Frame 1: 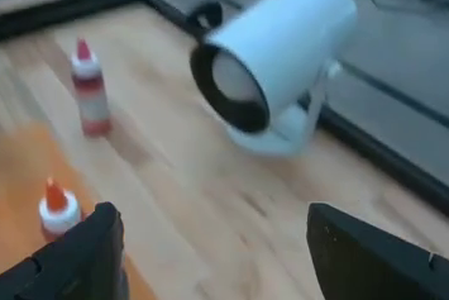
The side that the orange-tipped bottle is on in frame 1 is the left.
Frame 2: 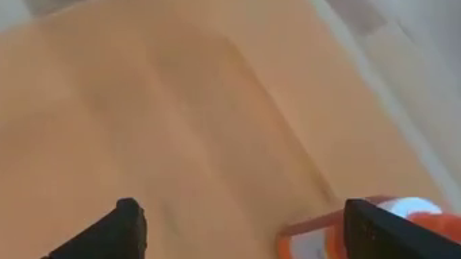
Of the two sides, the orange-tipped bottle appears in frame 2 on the right.
